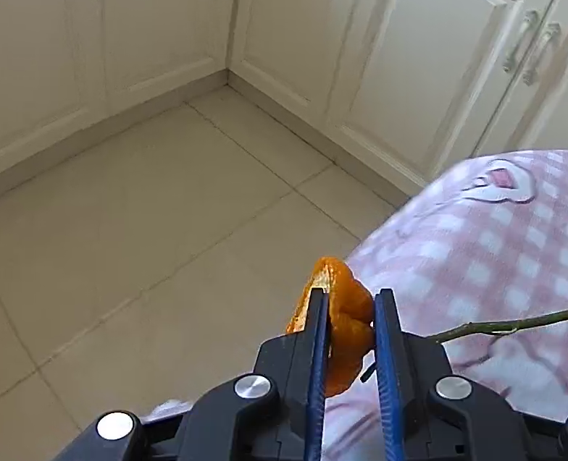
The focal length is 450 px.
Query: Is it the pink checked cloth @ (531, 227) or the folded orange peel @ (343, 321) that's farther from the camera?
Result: The pink checked cloth.
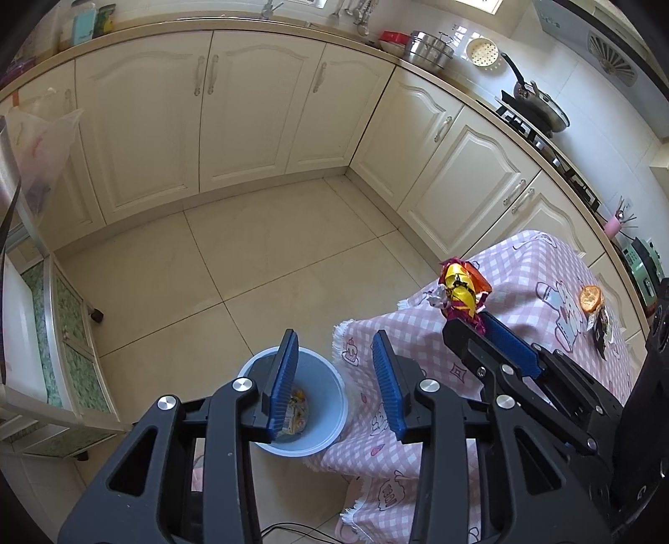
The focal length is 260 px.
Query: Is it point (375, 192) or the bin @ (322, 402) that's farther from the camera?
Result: Point (375, 192).
